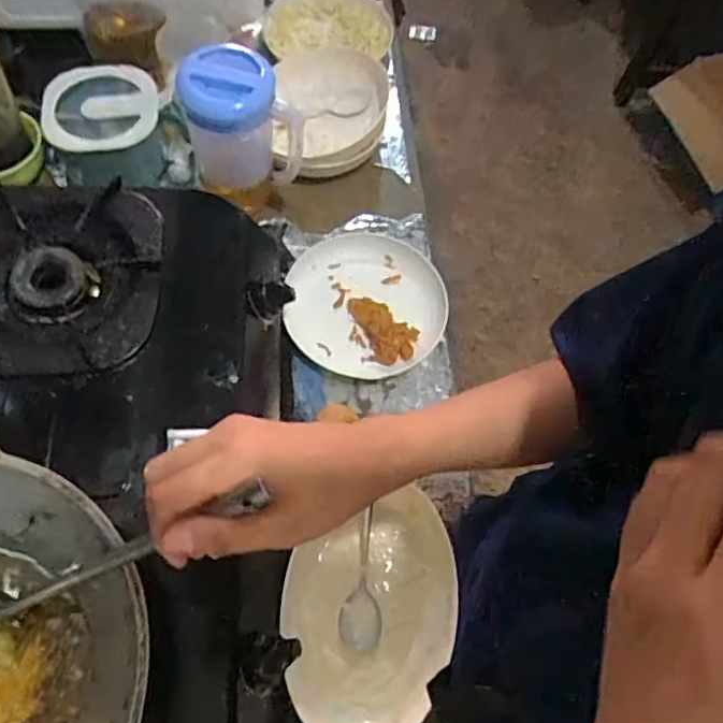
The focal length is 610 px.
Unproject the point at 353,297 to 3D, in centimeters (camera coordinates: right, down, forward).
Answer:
(-0.9, -7.8, 74.4)

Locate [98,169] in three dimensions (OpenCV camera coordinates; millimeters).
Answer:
(-328, -240, 751)

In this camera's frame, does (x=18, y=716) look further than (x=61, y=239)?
No

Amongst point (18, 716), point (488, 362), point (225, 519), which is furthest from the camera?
point (488, 362)

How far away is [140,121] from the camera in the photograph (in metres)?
0.743

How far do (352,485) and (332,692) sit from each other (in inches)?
13.16

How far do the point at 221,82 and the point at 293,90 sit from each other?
8.23 inches

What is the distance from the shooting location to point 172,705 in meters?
0.537

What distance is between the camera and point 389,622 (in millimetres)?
594

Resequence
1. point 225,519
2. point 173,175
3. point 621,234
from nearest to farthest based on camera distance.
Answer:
point 225,519
point 173,175
point 621,234

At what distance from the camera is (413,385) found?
708mm

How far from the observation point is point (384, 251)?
76.5 cm

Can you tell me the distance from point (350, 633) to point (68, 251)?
0.468 metres

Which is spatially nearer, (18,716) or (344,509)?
(344,509)

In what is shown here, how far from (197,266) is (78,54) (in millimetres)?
554

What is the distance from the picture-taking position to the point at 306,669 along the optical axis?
22.58 inches

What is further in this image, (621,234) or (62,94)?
(621,234)

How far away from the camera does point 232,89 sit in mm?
633

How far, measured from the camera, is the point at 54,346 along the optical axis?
56.5 cm

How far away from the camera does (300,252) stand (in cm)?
76.9

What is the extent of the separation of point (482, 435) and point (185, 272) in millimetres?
371

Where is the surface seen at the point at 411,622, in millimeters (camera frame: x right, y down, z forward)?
(48, 252, 596)

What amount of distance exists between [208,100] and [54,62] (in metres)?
0.504
